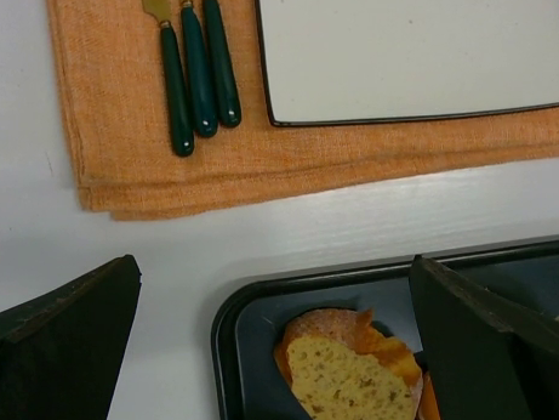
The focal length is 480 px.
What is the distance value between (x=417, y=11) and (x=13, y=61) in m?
0.266

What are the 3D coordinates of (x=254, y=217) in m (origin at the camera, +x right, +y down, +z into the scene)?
(-0.017, 0.005, 0.329)

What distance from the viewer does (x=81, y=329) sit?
0.111m

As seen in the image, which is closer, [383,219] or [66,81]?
[66,81]

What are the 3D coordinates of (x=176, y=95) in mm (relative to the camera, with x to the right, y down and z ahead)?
(-65, -73, 303)

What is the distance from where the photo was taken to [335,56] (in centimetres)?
30.8

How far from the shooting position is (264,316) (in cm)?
33.4

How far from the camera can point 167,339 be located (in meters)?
0.328

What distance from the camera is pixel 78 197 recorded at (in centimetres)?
31.5

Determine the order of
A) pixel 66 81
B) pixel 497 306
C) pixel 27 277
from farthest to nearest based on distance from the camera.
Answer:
pixel 27 277 > pixel 66 81 > pixel 497 306

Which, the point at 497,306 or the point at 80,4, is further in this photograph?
the point at 80,4

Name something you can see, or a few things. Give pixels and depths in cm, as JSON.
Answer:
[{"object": "round slice", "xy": [358, 384], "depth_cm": 31.7}]

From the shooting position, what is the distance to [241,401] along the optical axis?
334 millimetres

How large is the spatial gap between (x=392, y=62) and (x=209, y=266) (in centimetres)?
18.5

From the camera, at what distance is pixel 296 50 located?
0.304 meters

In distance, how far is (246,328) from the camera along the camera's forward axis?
33.3 cm

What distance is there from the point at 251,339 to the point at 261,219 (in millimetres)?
84

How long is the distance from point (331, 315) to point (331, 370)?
37 millimetres
